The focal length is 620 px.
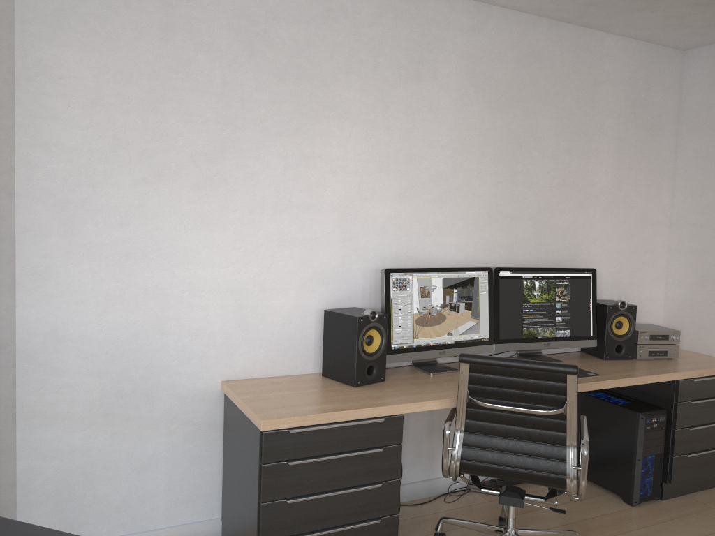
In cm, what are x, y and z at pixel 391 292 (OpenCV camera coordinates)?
(17, 12, 302)

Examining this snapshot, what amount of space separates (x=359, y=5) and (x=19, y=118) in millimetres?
1609

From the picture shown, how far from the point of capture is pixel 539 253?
3652mm

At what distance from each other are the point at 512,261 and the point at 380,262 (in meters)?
0.86

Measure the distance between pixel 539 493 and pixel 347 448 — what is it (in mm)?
1594

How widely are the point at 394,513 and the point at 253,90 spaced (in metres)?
1.96

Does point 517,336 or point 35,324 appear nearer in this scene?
point 35,324

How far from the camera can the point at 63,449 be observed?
2.57 meters

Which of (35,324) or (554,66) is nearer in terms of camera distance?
(35,324)

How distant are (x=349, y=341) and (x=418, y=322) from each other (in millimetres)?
436

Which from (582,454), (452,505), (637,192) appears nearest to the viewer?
(582,454)

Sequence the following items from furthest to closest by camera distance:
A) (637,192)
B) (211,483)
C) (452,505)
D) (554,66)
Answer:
(637,192) → (554,66) → (452,505) → (211,483)

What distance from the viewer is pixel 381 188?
10.3 feet

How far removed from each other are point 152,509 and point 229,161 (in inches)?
62.6

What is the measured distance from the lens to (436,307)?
3.17 metres

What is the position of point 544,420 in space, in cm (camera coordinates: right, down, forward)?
(76, 62, 252)

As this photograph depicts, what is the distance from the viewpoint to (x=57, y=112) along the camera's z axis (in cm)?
246

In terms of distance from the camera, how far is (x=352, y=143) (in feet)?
9.99

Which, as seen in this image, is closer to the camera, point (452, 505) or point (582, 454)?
point (582, 454)

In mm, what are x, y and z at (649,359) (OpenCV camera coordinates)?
(1745, 548, 3697)

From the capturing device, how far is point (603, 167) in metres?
3.82

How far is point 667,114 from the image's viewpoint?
4.04 meters

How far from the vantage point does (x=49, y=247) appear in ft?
8.15
